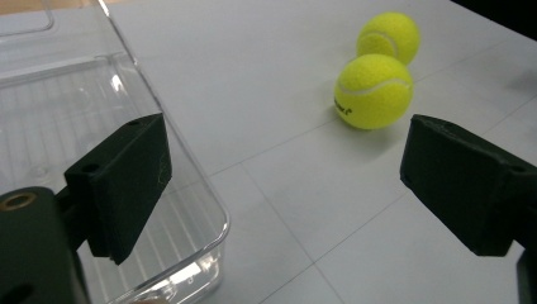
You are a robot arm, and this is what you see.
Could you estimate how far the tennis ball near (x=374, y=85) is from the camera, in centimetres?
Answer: 22
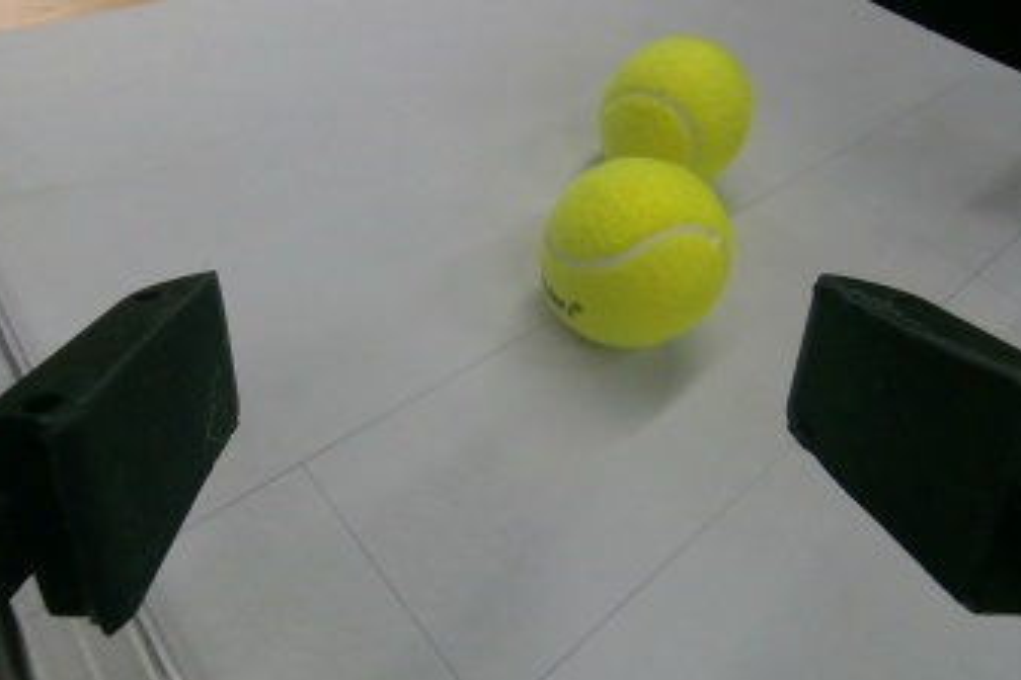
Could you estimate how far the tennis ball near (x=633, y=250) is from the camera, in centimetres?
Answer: 21
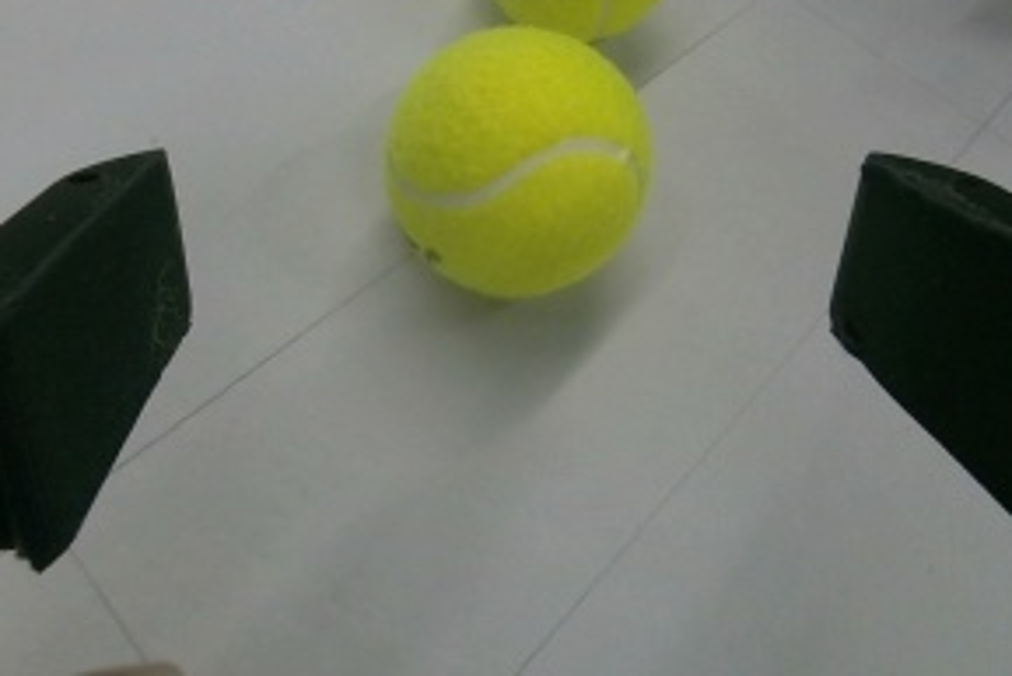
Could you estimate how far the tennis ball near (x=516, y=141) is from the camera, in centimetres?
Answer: 16
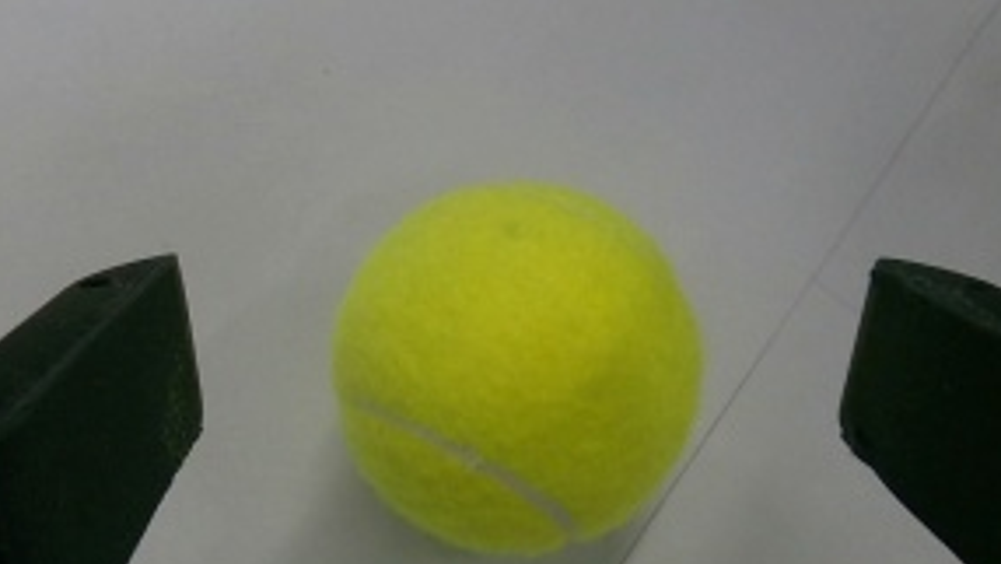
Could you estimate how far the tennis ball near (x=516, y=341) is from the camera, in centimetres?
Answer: 11
